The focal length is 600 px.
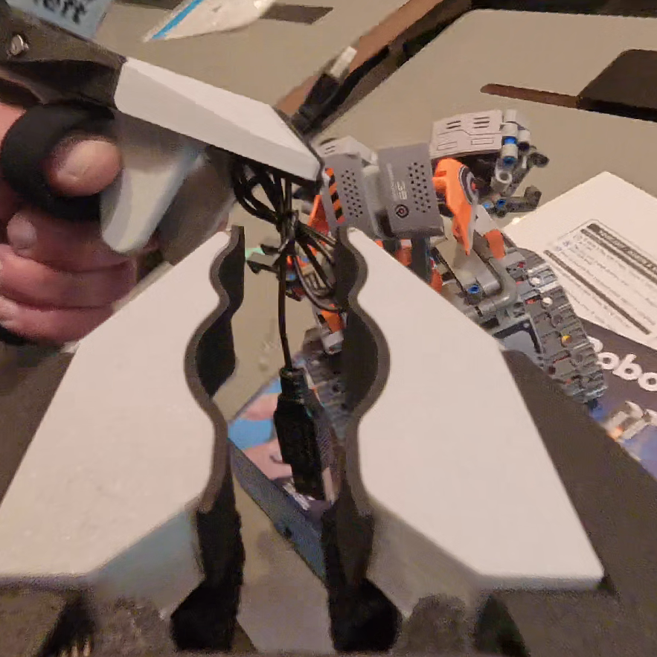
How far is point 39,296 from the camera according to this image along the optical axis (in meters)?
0.21

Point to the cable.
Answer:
[273, 196]

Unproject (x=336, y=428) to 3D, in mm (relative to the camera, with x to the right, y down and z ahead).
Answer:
(2, 52, 334)

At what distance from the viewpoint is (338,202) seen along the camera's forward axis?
28.5 cm

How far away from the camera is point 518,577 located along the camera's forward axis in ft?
0.22

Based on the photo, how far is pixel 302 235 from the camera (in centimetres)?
18.5

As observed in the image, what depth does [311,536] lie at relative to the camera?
0.40m

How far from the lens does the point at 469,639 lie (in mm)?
66

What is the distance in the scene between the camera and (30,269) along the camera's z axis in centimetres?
21.2

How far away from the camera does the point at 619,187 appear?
0.56 metres
